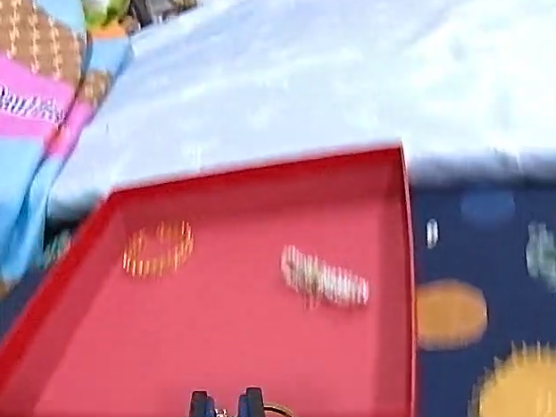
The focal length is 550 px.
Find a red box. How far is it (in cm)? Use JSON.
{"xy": [93, 376], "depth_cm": 35.1}
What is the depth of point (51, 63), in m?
0.669
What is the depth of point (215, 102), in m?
0.574
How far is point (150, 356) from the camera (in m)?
0.350
